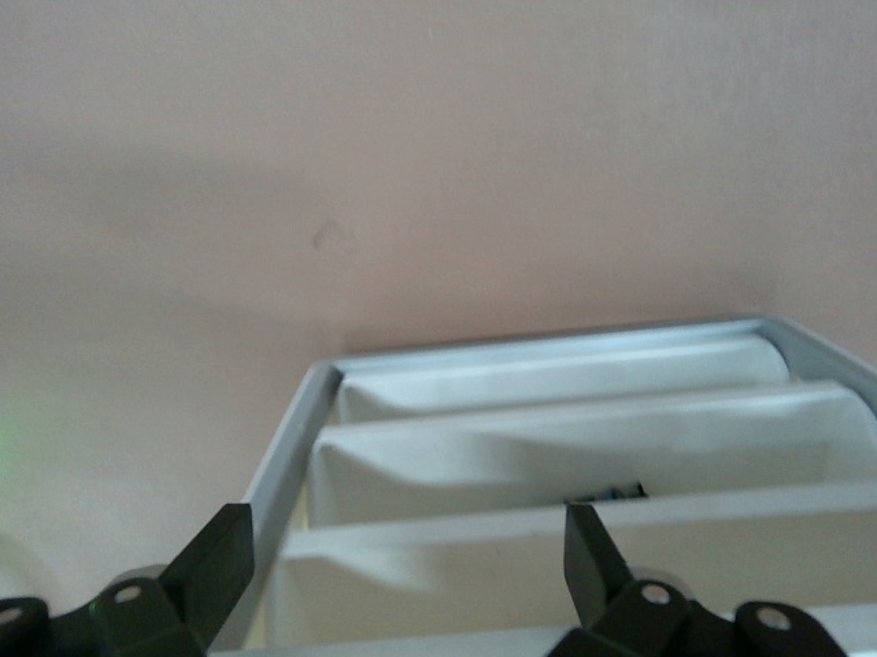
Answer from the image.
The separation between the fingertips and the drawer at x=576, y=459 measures 12.6 cm.
